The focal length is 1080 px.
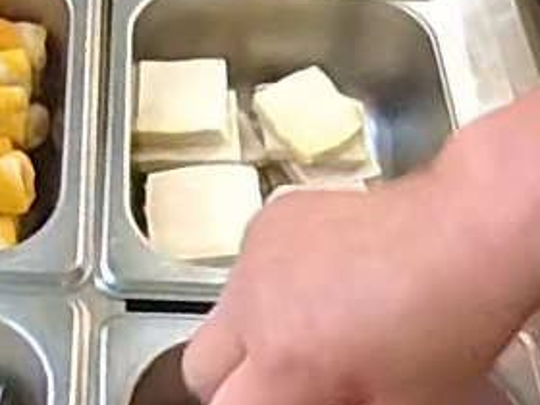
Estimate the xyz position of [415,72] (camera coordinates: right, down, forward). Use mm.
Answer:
(68, -62, 523)

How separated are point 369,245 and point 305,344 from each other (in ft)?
0.114

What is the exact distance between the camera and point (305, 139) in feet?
1.566

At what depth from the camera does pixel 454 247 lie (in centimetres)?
31.1

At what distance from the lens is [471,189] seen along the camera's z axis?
0.319 meters

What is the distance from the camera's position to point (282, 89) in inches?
19.07

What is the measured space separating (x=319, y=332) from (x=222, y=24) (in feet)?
0.817

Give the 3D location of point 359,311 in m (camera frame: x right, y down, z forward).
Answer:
(0.024, 0.029, 0.305)

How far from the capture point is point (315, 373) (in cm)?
30.4

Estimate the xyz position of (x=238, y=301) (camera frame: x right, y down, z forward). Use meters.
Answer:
(-0.010, 0.029, 0.321)

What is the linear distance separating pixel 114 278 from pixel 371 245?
0.122 metres

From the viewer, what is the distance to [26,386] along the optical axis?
1.314ft

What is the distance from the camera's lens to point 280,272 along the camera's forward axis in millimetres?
311

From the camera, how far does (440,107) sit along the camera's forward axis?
1.756ft

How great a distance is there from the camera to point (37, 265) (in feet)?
1.303
